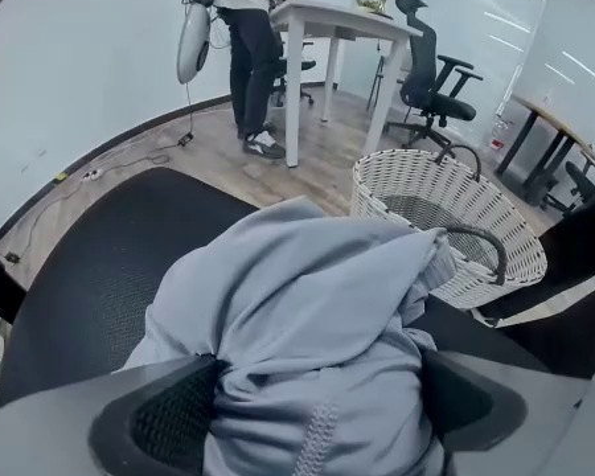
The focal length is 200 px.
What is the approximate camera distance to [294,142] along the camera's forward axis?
996 mm

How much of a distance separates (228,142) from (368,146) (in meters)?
0.945

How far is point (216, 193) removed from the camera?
0.695 feet

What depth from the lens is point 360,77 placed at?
2419mm

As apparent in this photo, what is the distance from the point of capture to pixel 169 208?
0.625 feet

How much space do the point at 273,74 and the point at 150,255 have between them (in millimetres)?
1181

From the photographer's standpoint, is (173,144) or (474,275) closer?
(474,275)

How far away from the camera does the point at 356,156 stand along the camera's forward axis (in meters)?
1.242

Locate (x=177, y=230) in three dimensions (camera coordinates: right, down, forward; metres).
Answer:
(-0.112, -0.008, 0.177)

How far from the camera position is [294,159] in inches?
42.14

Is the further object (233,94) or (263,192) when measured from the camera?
(233,94)

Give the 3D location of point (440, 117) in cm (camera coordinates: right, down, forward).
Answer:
(108.8, -99.2, 123.5)

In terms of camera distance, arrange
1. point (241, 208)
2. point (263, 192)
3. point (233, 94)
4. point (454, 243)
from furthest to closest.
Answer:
point (233, 94) → point (263, 192) → point (454, 243) → point (241, 208)

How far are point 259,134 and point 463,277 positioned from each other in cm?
122.1

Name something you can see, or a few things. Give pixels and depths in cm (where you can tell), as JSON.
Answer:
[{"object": "office chair seat", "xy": [86, 288]}, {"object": "wicker basket", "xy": [429, 201], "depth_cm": 52.0}]

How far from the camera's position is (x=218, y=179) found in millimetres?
1041

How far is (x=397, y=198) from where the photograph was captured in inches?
20.97

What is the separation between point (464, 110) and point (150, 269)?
5.863 ft
